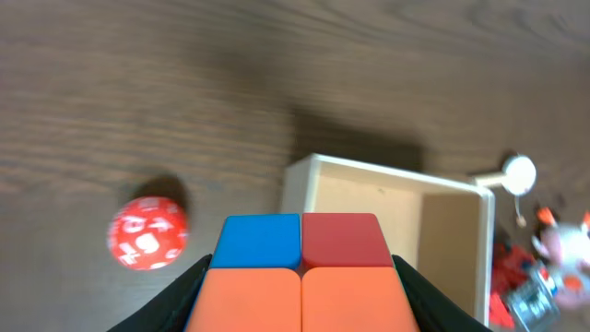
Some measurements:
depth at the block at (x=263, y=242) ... 8 centimetres
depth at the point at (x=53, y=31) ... 30 centimetres
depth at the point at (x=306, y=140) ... 35 centimetres
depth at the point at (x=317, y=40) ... 37 centimetres
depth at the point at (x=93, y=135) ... 29 centimetres
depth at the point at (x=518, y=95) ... 45 centimetres
